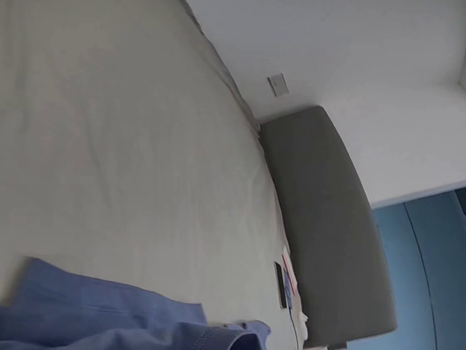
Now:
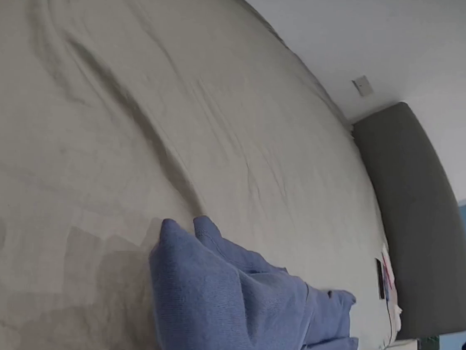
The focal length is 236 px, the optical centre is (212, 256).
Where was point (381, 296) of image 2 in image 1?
[283, 304]
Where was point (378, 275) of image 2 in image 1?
[278, 280]
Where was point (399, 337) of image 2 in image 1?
[306, 346]
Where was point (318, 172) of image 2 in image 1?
[195, 139]
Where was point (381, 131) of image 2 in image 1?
[290, 131]
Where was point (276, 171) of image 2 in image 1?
[100, 103]
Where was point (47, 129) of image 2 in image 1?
out of view
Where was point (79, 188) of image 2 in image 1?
out of view
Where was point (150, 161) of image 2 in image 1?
out of view
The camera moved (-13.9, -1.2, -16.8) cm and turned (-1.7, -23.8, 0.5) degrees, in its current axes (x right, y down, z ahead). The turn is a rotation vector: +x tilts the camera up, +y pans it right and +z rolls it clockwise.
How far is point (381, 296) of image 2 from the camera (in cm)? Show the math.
In image 1: (283, 304)
Lens distortion: too large to triangulate
Estimated depth: about 77.6 cm
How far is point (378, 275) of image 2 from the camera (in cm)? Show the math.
In image 1: (278, 280)
Lens distortion: too large to triangulate
Estimated depth: about 78.5 cm
